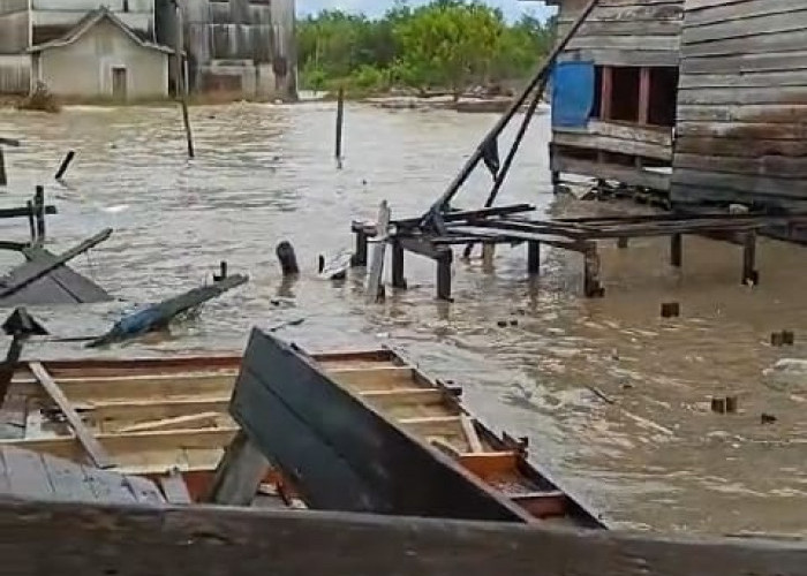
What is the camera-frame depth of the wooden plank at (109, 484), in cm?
459.6
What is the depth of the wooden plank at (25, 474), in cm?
450.8
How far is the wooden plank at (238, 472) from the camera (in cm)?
419.5
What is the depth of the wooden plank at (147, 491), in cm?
477.0
